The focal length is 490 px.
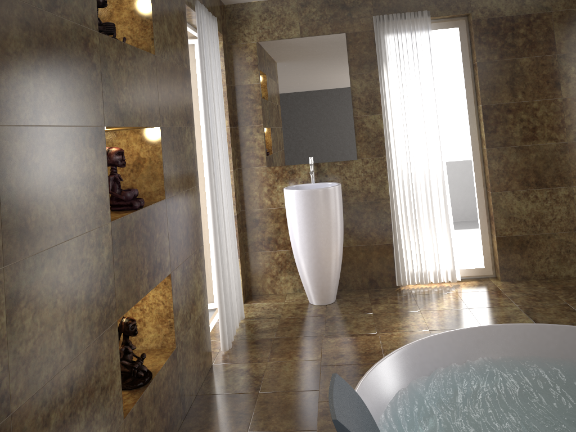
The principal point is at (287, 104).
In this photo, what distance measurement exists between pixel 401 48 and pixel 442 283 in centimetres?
196

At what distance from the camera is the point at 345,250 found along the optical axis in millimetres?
4045

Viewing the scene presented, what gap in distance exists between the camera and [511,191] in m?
3.94

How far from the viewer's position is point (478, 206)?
4.06 m

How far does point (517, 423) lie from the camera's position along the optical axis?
78.1 inches

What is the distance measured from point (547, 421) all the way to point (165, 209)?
6.15 feet

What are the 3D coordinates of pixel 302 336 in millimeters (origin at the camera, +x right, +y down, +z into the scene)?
(98, 1529, 3197)

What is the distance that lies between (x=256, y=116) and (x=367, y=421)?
2594 mm

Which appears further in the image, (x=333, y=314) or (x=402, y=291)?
(x=402, y=291)

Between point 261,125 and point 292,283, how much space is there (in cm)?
134

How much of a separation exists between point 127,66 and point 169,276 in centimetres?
104

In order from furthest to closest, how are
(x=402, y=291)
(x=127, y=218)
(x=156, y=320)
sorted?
(x=402, y=291) → (x=156, y=320) → (x=127, y=218)

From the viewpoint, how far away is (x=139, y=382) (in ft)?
6.53

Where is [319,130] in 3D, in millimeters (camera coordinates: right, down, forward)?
(268, 225, 4106)

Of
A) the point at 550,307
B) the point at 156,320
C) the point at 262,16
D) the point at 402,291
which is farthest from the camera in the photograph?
the point at 262,16

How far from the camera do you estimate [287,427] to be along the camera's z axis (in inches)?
87.7

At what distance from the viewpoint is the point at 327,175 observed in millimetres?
4091

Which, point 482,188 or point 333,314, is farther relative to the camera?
point 482,188

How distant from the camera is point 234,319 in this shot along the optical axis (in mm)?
3268

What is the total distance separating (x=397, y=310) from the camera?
350cm

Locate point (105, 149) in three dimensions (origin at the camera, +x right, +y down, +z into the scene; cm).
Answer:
(-68, 17, 181)

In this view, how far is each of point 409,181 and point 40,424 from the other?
315 centimetres

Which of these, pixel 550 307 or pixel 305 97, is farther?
pixel 305 97
